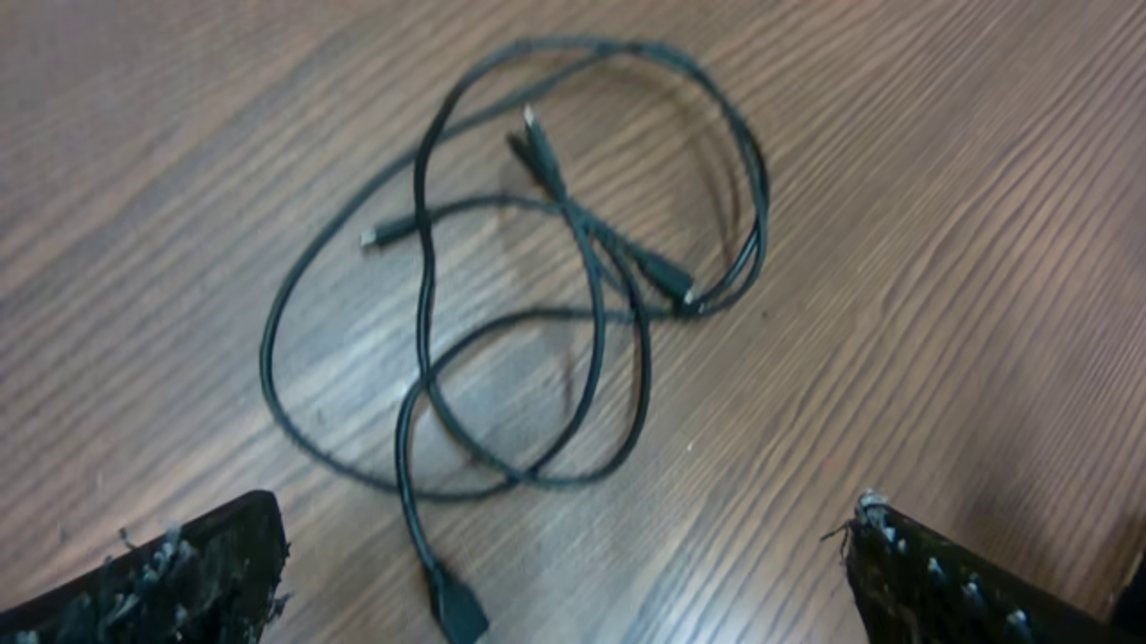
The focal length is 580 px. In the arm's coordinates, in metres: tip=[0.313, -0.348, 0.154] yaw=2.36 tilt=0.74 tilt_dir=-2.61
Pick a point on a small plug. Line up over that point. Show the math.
Small plug: at (459, 614)
Going straight down, the gripper lands at: (485, 494)
Gap right in the image ≈ -0.008 m
Gap up in the image ≈ -0.045 m
Image right, in the arm's axes = (cos(yaw), sin(yaw)) = (cos(2.36), sin(2.36)) = (-0.710, 0.704)
Image up, in the arm's axes = (-sin(yaw), cos(yaw)) = (-0.704, -0.710)
Move = gap right × image right + gap up × image up = -0.008 × (-0.710, 0.704) + (-0.045) × (-0.704, -0.710) = (0.037, 0.026) m
New position = tip + move = (0.313, -0.348) + (0.037, 0.026) = (0.350, -0.322) m
Length of the move = √(0.037² + 0.026²) = 0.045 m
Lined up before moving (within 0.02 m)? 0.045 ≥ 0.02, so no
